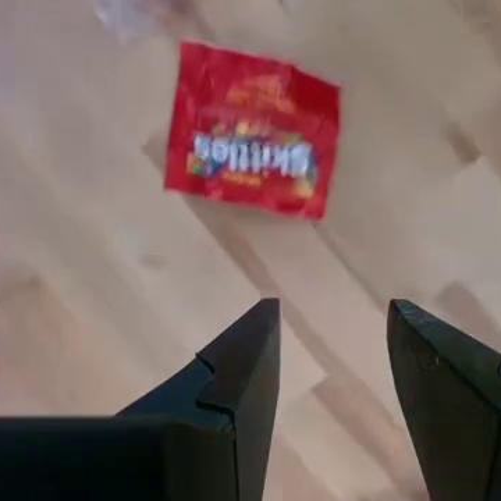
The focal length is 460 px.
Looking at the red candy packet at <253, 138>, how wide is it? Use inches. about 3.2 inches
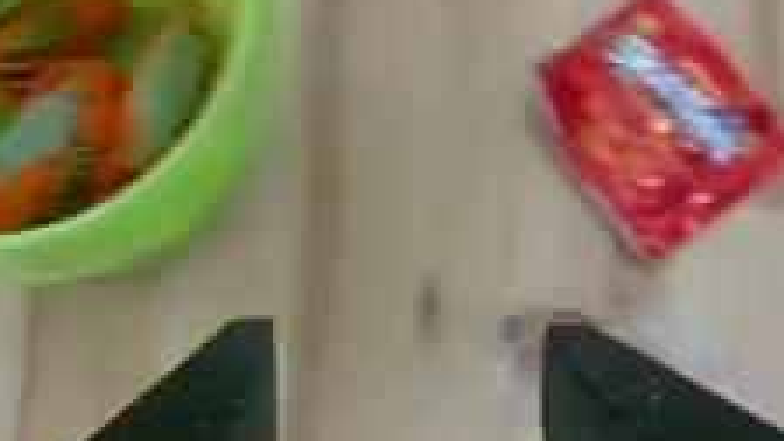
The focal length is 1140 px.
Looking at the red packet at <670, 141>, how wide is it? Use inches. about 2.9 inches
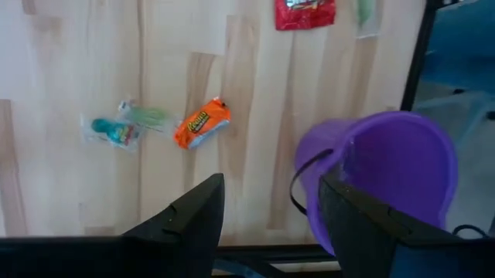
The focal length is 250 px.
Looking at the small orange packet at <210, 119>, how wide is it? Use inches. about 1.4 inches
